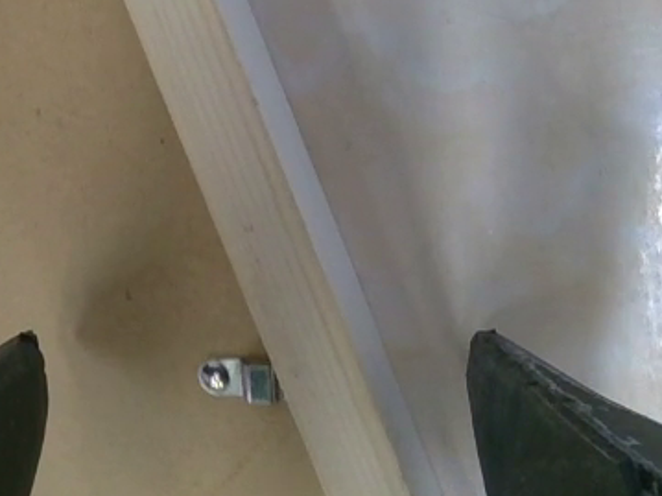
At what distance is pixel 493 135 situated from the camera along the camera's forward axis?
14.6 centimetres

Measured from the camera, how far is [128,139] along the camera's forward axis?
0.499 feet

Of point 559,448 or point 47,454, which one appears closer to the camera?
point 559,448

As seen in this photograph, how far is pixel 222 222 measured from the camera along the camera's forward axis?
0.148m

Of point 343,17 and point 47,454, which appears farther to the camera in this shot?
point 47,454

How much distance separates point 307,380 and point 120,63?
2.75 inches

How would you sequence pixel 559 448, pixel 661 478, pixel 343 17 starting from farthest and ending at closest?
pixel 343 17 → pixel 559 448 → pixel 661 478

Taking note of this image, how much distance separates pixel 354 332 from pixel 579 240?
4.4cm

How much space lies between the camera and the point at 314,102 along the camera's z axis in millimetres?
150

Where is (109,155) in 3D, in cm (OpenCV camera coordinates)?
(-4.3, -1.8, 15.3)

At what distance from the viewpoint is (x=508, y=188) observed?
0.483ft

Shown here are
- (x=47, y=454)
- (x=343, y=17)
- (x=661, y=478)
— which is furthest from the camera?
(x=47, y=454)

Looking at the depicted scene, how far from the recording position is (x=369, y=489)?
0.153 meters

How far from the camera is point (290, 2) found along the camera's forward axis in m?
0.146

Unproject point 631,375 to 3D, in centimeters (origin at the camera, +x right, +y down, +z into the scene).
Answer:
(5.5, 2.4, 15.1)

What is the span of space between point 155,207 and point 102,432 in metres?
0.050

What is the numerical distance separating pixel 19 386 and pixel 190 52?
6.5cm

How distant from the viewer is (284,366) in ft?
0.496

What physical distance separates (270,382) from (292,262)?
0.026 meters

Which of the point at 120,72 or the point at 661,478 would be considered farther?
the point at 120,72

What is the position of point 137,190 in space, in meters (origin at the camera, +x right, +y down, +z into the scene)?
(-0.038, -0.011, 0.154)

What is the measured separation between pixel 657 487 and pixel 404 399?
0.079m

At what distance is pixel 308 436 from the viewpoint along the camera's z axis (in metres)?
0.153
